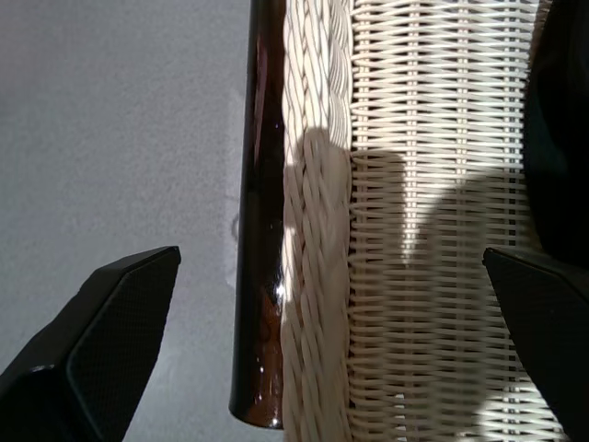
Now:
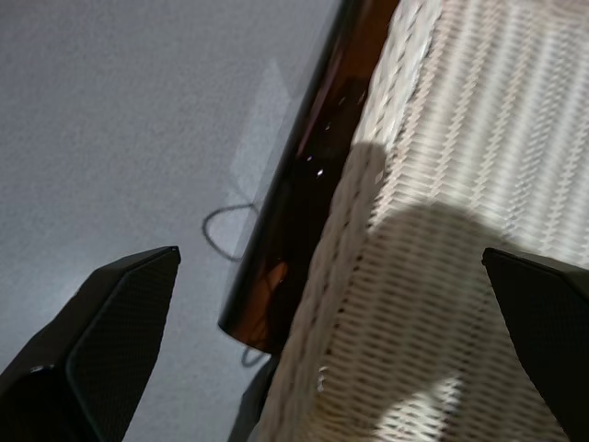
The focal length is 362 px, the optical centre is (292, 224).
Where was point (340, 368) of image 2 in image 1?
[369, 421]
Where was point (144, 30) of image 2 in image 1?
[105, 106]
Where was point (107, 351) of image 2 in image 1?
on the gripper
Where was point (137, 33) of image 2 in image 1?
[100, 110]
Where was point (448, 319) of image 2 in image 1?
[475, 328]
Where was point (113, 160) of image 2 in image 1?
[115, 237]
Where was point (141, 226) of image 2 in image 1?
hidden
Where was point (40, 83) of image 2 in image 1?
[28, 187]
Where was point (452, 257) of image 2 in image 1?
[456, 258]
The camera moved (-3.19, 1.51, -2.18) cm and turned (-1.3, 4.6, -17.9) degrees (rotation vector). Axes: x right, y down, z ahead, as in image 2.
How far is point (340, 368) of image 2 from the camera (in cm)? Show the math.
Same point in image 1: (369, 421)
Lens distortion: small
Corrected for the turn = (369, 421) rotated by (1.3, -4.6, 17.9) degrees = (277, 419)
Parallax in x = 277 − 340 = -63 px
Pixels from centre = 277 − 292 = -15 px
Depth = (focal length × move right − pixels from centre × move ahead) / parallax = (362 × (-3.19) − (-15) × (-2.18)) / (-63) = (-1154.78 − 32.7) / (-63) = -1187.48 / (-63) = 18.8 cm
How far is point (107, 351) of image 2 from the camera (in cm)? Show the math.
Same point in image 1: it moves with the camera, so can't triangulate
Depth by eye ≈ 7.1 cm
